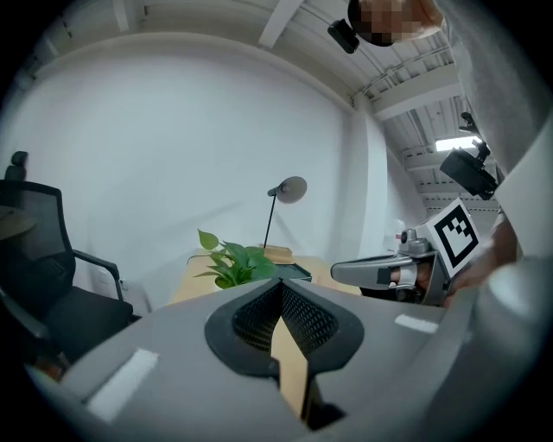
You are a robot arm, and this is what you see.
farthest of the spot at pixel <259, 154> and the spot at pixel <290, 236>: The spot at pixel <290, 236>.
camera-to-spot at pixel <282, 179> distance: 38.2 inches.
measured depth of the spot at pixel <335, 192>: 47.6 inches.
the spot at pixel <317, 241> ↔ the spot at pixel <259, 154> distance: 34.2 inches.
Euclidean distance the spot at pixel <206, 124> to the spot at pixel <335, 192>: 48.3 inches.
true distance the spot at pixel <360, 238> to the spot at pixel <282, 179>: 34.4 inches.
